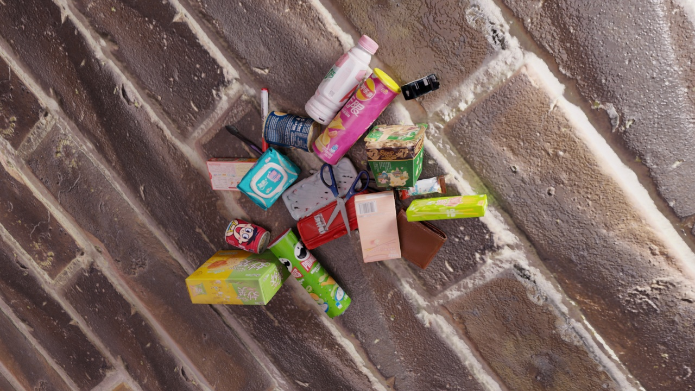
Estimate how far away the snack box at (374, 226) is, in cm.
107.6
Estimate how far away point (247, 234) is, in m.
1.198
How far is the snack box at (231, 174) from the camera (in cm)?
120.3
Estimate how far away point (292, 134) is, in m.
1.062
